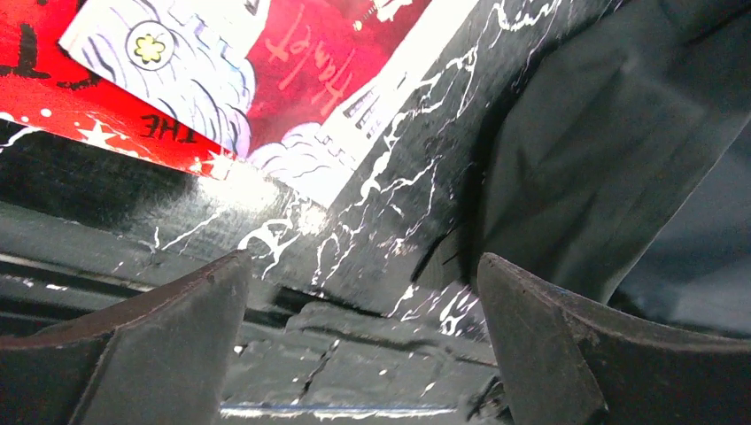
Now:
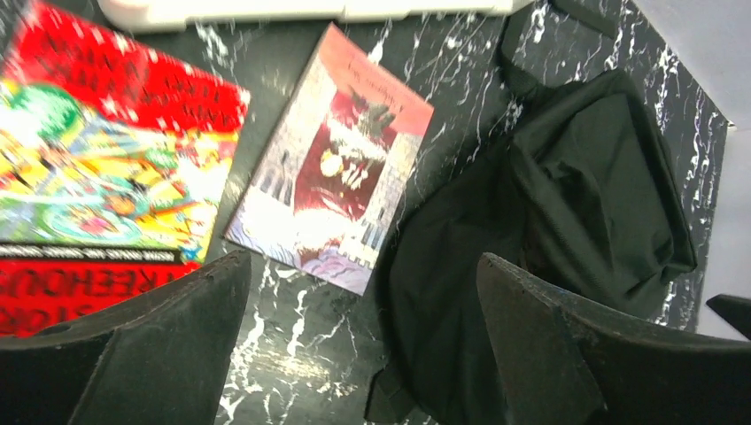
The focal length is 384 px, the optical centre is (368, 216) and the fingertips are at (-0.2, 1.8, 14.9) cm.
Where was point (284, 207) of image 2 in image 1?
out of view
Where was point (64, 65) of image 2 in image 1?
out of view
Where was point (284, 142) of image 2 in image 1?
out of view
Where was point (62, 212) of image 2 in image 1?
out of view
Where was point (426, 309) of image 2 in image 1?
[541, 180]
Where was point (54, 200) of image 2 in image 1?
out of view
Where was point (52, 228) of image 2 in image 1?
out of view
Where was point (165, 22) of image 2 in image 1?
out of view
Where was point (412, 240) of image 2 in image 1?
[551, 84]
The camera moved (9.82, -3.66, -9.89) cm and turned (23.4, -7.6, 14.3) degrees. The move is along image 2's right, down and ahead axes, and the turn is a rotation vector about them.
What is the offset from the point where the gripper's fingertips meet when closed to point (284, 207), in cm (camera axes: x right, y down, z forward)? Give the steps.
Match in image 1: out of view, so can't triangulate
Estimated depth ≈ 30.8 cm
Right of the camera = (x - centre x) × depth / focal length = (284 - 368) × 30.8 / 384 = -6.7 cm
Down from the camera = (y - centre y) × depth / focal length = (207 - 216) × 30.8 / 384 = -0.7 cm
Offset = (right, down, depth) - fingertips = (-6.7, -0.7, 30.8) - (-0.2, 1.8, 14.9) = (-6.5, -2.5, 15.9) cm
Would the fingertips close on that exact spot? no
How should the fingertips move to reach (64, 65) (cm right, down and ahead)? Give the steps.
Match in image 1: out of view, so can't triangulate
Estimated depth ≈ 22.7 cm
Right of the camera ≈ -18.3 cm
Down from the camera ≈ -9.1 cm
Offset = (right, down, depth) - fingertips = (-18.3, -9.1, 22.7) - (-0.2, 1.8, 14.9) = (-18.1, -10.9, 7.8) cm
Would the fingertips close on that exact spot? no
